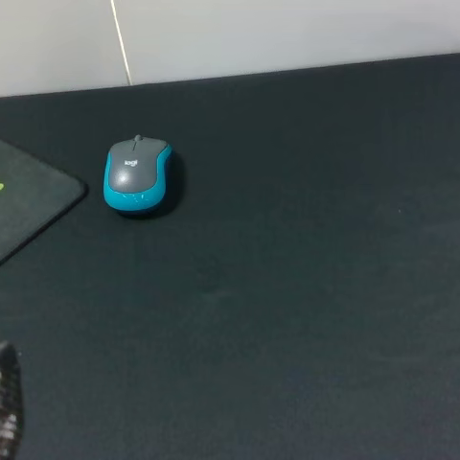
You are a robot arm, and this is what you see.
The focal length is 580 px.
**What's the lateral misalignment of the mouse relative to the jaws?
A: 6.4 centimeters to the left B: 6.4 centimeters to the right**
A

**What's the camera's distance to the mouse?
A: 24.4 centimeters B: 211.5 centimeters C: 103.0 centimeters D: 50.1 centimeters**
D

